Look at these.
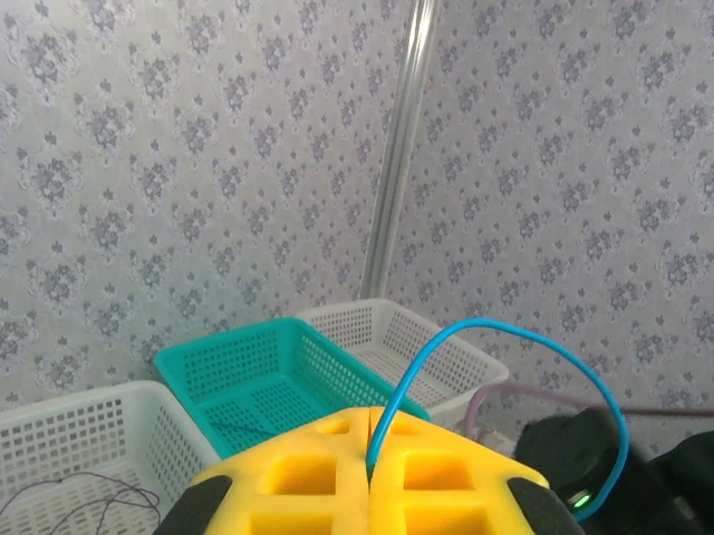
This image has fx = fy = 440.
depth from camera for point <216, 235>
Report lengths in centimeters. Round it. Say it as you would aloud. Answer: Sixty-nine centimetres
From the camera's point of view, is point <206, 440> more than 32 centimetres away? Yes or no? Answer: Yes
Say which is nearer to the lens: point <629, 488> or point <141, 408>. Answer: Point <629, 488>
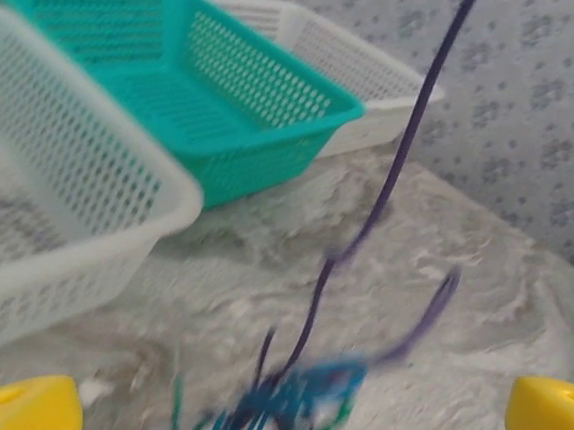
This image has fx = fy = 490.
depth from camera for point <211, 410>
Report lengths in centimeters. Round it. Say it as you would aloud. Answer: Thirty-two centimetres
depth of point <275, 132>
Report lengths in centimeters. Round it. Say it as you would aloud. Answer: Forty-two centimetres
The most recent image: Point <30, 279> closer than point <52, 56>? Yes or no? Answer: Yes
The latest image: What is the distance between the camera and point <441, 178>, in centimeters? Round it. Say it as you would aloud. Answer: Eighty centimetres
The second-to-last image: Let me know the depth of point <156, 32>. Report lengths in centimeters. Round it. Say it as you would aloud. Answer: Fifty-three centimetres
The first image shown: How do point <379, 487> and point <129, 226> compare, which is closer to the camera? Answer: Point <379, 487>
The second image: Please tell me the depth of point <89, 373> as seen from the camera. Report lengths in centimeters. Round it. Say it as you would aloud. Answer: Thirty-one centimetres
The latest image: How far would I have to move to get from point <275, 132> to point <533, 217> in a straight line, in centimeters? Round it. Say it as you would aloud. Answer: Fifty centimetres
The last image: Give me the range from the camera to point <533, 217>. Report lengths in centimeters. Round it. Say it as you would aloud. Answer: Seventy-three centimetres
